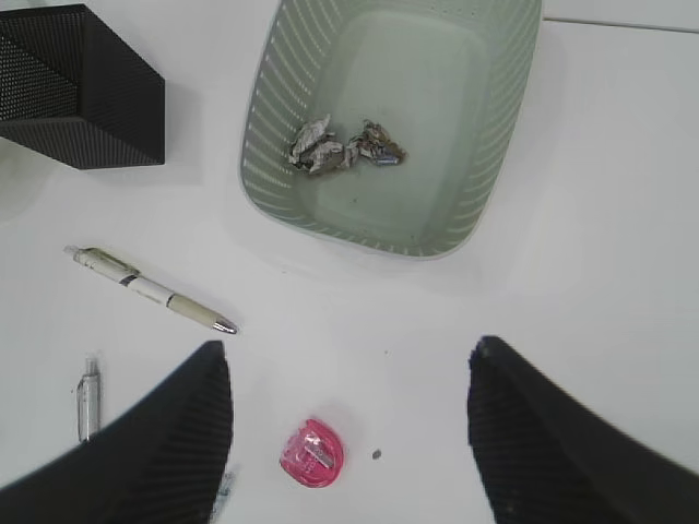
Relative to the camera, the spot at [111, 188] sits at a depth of 42.6 cm.
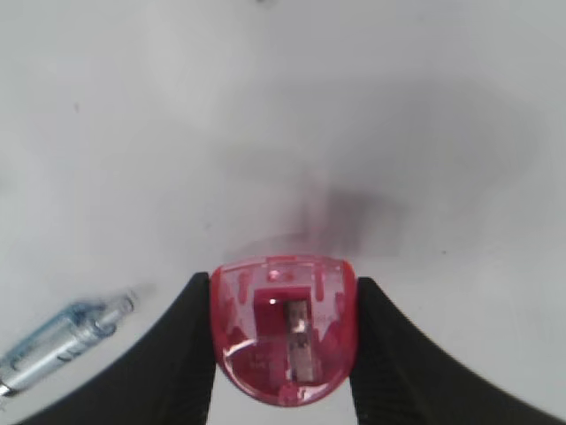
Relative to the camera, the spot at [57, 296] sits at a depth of 15.1 cm.
